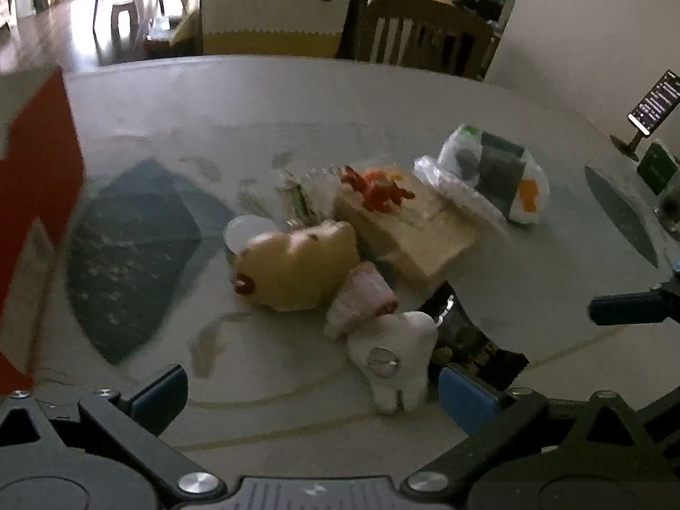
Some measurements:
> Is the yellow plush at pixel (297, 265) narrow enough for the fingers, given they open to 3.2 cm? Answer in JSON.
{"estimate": false}
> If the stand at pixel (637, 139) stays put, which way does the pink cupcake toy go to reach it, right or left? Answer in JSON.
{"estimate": "right"}
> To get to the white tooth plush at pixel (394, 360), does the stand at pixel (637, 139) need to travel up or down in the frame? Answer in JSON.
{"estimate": "down"}
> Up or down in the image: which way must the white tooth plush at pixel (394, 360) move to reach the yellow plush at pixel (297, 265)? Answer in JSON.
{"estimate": "up"}
